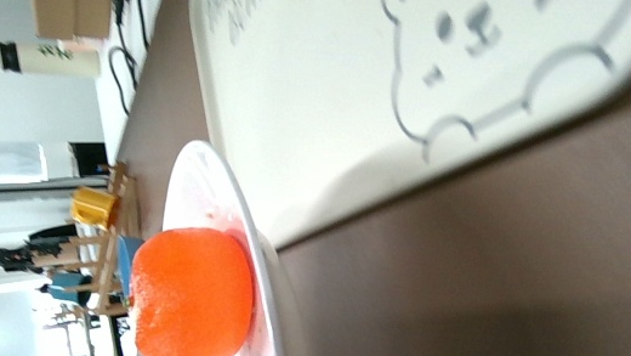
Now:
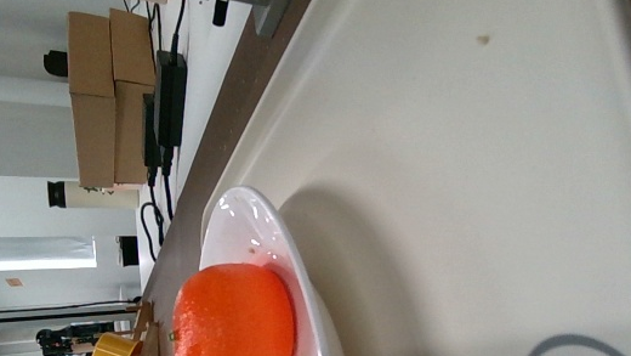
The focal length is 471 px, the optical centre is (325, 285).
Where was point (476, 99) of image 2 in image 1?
out of view
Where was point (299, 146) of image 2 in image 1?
out of view
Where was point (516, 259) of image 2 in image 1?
out of view
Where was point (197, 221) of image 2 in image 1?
[181, 15]
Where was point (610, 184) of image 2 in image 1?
out of view
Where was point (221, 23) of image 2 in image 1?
out of view
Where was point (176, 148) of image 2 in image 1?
out of view
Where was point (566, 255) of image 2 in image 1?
out of view
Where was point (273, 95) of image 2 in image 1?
out of view
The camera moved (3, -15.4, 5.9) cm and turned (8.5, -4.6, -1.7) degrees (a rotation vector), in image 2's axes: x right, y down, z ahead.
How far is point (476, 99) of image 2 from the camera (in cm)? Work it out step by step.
Match in image 1: out of view, so can't triangulate
Depth ≈ 12.9 cm
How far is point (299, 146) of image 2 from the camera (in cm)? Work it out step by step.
Match in image 1: out of view, so can't triangulate
Depth ≈ 24.2 cm
